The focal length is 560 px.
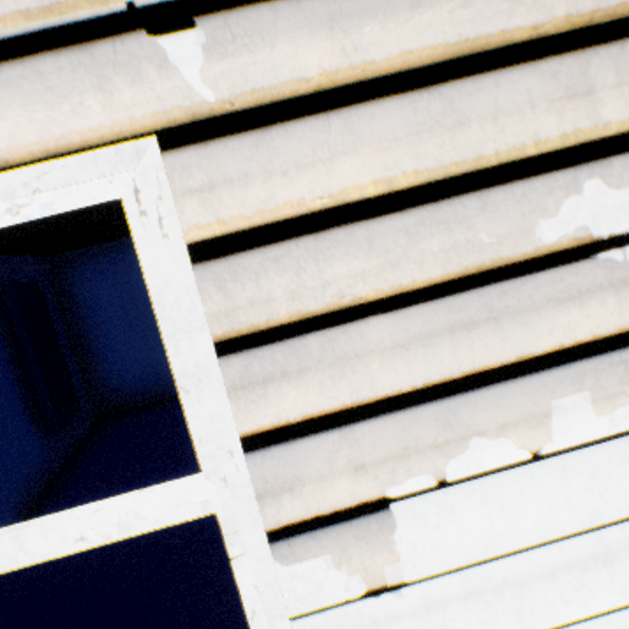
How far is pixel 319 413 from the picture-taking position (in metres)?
1.30

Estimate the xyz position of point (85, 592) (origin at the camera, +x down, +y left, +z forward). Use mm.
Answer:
(2280, 1878, 4291)

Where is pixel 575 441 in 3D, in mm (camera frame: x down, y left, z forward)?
(318, -634, 1418)

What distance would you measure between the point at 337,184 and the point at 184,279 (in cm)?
39

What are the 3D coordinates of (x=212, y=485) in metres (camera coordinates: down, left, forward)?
(0.40, 0.24, 1.26)

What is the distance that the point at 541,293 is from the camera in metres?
1.37

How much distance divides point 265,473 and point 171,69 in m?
0.89

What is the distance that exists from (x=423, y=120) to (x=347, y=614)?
1171mm

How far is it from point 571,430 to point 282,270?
2.66ft

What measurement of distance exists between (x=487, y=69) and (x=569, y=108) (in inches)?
8.3

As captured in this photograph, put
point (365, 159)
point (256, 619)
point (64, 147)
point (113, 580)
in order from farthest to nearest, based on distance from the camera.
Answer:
point (113, 580) > point (256, 619) > point (365, 159) > point (64, 147)

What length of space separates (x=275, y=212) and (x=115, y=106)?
15.3 inches

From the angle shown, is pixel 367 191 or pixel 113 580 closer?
pixel 367 191

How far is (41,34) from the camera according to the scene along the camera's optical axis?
3.71ft

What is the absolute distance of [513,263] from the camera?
1.35 m

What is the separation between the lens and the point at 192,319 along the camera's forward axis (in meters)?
1.21

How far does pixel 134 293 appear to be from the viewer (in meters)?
10.8

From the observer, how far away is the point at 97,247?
10.6m

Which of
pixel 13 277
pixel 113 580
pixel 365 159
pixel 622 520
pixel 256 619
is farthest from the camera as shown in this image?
pixel 13 277

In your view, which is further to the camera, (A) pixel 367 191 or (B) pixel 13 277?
(B) pixel 13 277

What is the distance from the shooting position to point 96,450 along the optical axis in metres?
8.42

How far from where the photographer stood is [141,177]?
117 centimetres
